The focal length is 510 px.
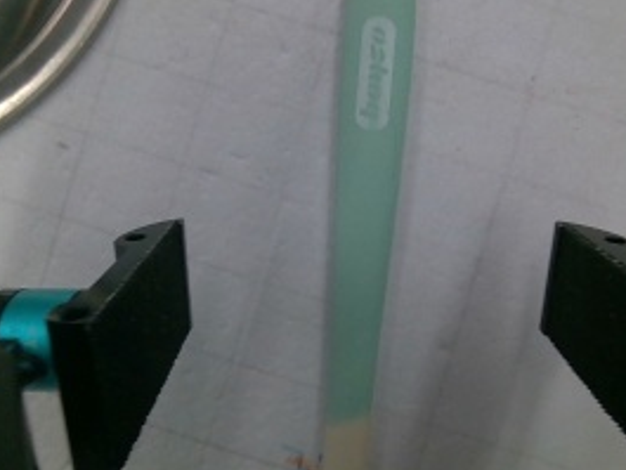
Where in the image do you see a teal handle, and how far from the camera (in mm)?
(364, 237), 114 mm

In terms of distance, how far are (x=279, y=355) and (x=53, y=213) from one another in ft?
0.201

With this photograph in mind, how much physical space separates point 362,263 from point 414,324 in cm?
1.9

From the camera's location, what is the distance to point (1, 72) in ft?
0.369

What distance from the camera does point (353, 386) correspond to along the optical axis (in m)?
0.114

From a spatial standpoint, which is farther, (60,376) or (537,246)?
(537,246)

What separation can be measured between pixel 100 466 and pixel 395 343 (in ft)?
0.225

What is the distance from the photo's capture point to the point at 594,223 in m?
0.115

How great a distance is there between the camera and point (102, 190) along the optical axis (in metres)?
0.117

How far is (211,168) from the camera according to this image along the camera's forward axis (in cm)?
11.7

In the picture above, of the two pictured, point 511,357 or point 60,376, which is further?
point 511,357

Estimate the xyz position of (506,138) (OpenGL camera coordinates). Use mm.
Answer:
(44, 22, -115)

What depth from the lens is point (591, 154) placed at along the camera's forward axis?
0.377 ft

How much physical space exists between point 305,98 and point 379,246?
0.123 feet

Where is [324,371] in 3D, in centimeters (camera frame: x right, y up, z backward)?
(0.3, -3.1, -11.7)

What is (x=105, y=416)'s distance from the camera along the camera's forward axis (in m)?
0.065

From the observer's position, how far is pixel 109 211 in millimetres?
117
